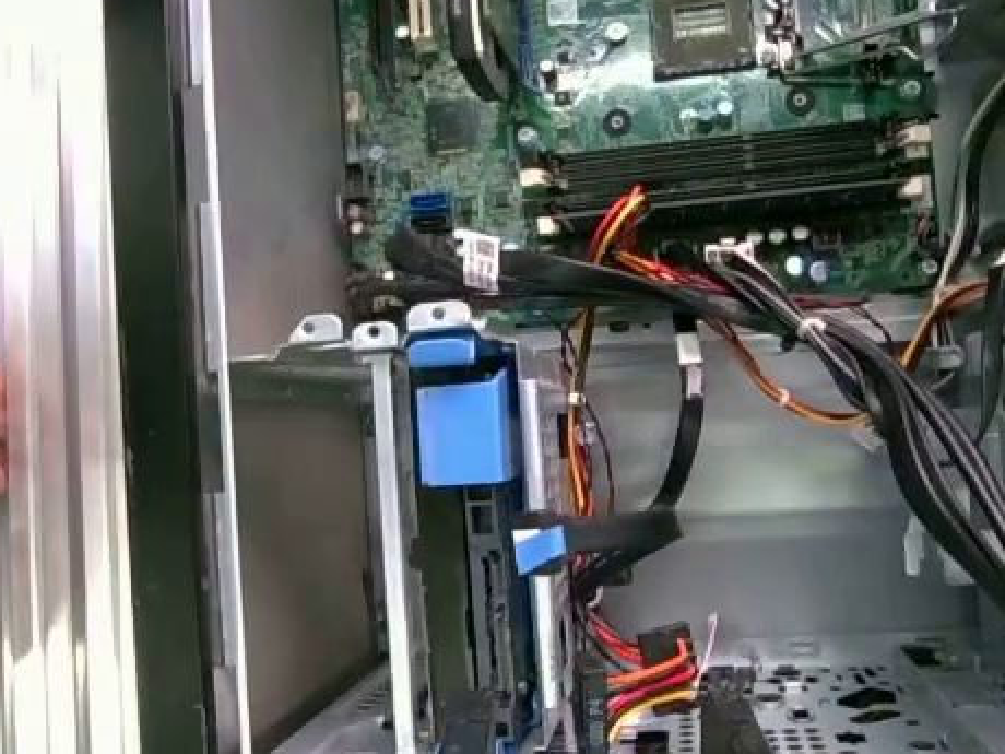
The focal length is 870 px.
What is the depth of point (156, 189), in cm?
22.3
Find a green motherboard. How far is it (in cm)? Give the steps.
Location: (704, 27)
Endpoints: (344, 72), (923, 72)
Span in pixels = 923 - 344 = 579 px
Real span ≈ 24.3 cm
Distance from the camera = focal length × real span / span in pixels = 870 × 24.3 / 579 = 36.5 cm
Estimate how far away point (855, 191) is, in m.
0.322
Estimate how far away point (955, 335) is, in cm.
32.3
